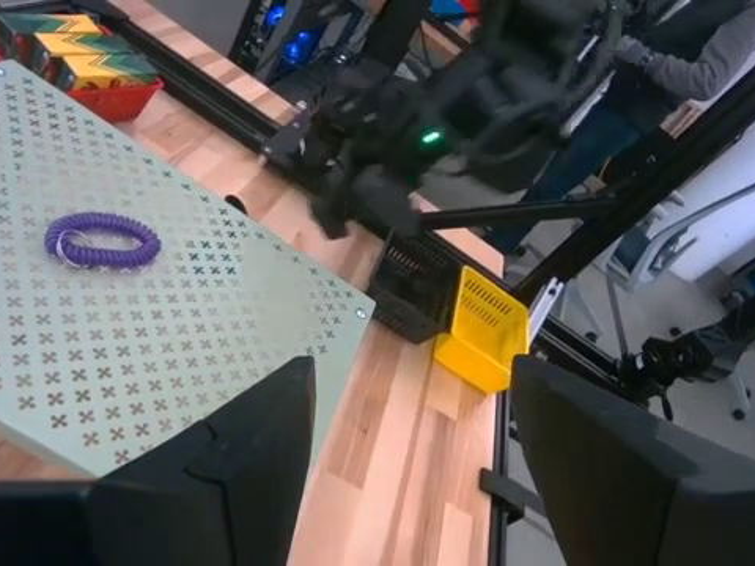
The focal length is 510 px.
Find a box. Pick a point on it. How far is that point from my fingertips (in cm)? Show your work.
Where the fingertips would meet: pixel (420, 377), depth ~ 11.0 cm
Box: pixel (88, 71), depth ~ 50.0 cm
Ahead = object depth - fingertip depth = 50.0 - 11.0 = 39.0 cm
Right of the fingertips ~ -29.2 cm
Down from the fingertips ~ -23.4 cm
Total distance = sqrt(ahead**2 + right**2 + down**2) = sqrt(39.0**2 + (-29.2)**2 + (-23.4)**2) = 54.0 cm
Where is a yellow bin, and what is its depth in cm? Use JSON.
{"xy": [483, 362], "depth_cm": 59.5}
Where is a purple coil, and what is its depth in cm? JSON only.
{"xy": [84, 257], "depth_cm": 28.1}
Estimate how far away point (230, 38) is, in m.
2.764
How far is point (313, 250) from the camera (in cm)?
63.4
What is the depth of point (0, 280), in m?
0.256
